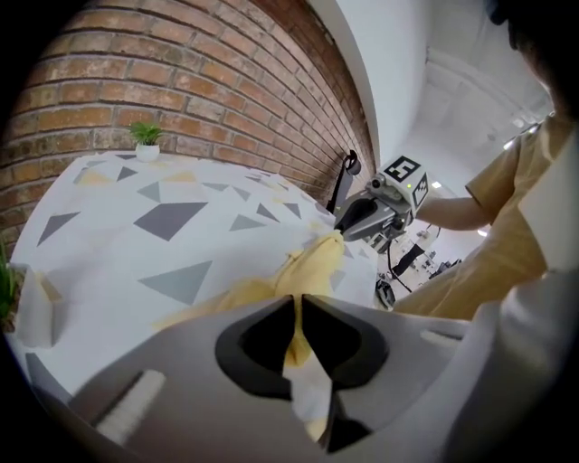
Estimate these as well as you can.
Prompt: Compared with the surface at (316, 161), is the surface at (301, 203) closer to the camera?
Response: Yep

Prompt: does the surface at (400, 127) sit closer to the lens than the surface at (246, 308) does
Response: Nope

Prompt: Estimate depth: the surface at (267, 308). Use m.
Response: 0.082 metres

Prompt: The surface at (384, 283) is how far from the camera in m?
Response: 1.638 metres

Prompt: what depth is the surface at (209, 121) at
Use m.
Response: 0.310 metres

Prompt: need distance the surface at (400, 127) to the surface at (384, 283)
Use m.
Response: 2.097 metres

